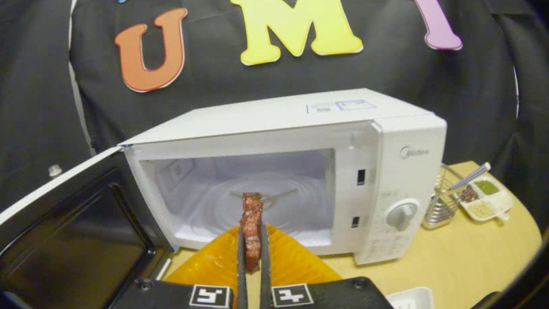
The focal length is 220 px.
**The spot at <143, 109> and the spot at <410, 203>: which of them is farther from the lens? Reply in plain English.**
In terms of distance to the camera, between the spot at <143, 109> and the spot at <410, 203> the larger belongs to the spot at <143, 109>.

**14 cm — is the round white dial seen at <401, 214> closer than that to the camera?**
no

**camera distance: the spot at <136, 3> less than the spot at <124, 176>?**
no

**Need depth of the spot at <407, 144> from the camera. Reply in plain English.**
The estimated depth of the spot at <407, 144> from the camera is 19.0 cm.

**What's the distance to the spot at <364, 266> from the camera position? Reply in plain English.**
As far as I can tell, the spot at <364, 266> is 27.6 cm from the camera.

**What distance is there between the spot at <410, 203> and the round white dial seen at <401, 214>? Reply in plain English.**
The distance from the spot at <410, 203> to the round white dial seen at <401, 214> is 1.8 cm.

